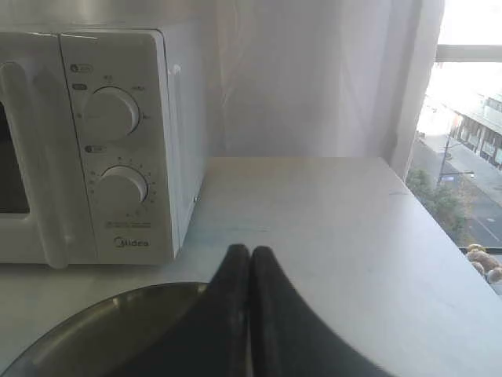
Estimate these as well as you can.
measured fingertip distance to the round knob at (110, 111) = 0.272 m
